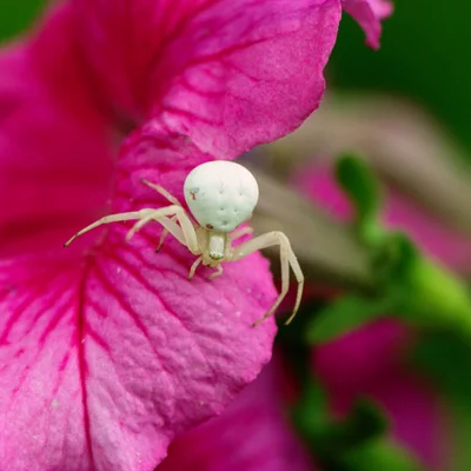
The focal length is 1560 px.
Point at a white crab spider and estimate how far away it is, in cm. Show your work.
Position in the image: (214, 221)
Opposite edges: (144, 181), (299, 266)
Apparent size = √((299 - 144)² + (266 - 181)²) = 177 px
Physical size ≈ 1.4 cm
Depth = focal length × physical size / apparent size = 1560 × 1.4 / 177 = 12.3 cm
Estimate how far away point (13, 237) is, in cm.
17.2
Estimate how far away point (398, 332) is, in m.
0.183
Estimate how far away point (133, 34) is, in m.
0.142
